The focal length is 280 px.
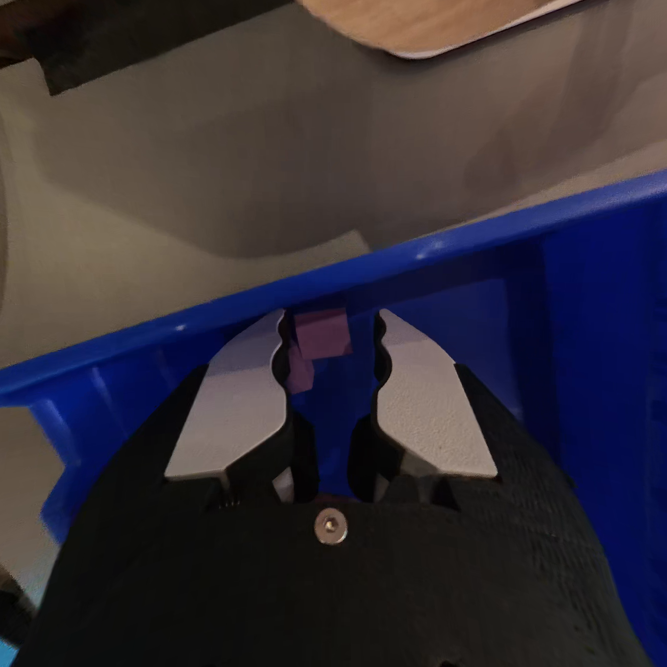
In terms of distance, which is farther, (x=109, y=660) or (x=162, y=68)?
(x=162, y=68)

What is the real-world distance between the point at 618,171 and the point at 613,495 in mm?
171

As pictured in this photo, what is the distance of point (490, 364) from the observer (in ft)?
0.555

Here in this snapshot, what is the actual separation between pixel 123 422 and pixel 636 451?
217 millimetres

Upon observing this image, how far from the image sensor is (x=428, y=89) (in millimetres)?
134

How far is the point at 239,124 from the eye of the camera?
0.138 meters

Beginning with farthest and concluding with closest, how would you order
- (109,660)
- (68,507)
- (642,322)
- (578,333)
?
(578,333), (642,322), (68,507), (109,660)

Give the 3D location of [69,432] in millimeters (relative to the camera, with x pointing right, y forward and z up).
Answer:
(-73, 77, -27)

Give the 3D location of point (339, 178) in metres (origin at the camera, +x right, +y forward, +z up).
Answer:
(0.003, 0.144, 0.080)

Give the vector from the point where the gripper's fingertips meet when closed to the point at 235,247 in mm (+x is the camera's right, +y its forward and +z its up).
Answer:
(-53, 9, 37)

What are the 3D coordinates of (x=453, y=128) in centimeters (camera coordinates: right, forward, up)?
(5.9, 13.9, 10.2)

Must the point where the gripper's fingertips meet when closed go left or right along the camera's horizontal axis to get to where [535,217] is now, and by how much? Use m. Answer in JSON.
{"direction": "right", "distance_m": 0.040}

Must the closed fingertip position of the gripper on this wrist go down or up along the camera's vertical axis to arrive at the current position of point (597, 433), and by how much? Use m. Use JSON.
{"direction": "down", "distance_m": 0.063}

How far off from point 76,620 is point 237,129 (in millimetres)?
173

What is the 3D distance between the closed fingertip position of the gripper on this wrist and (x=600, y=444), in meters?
0.159

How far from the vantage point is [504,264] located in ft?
0.504

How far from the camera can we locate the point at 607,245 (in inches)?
4.65

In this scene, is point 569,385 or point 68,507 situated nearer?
point 68,507

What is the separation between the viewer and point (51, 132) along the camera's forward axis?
0.137m

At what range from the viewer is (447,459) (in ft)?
0.210

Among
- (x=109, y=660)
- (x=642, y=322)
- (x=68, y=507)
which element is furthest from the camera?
(x=642, y=322)

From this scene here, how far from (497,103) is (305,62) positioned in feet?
0.308

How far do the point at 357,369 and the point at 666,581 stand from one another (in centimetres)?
17.9

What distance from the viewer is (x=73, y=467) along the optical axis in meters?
0.076

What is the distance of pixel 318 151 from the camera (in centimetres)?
14.1

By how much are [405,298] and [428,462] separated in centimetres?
10.9

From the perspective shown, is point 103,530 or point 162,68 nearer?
point 103,530
